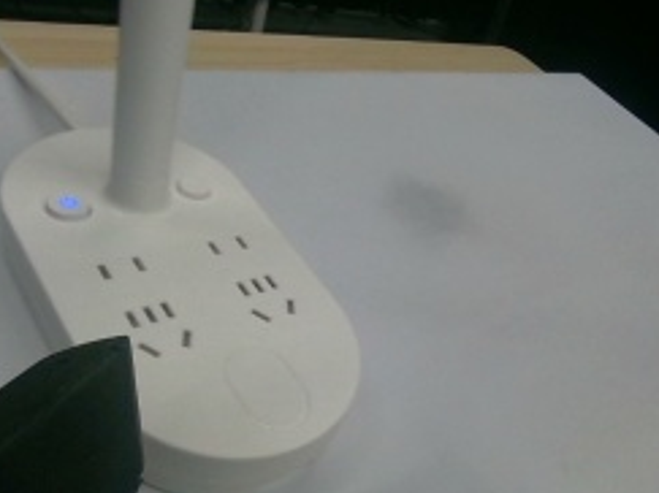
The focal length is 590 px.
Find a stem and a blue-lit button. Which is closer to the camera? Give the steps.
Stem: at (153, 85), depth ≈ 20.0 cm
Blue-lit button: at (71, 204), depth ≈ 22.4 cm
Comparison: 20.0 < 22.4
Answer: stem
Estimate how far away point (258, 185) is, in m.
0.329
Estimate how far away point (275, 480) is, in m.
0.216
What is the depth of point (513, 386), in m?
0.292
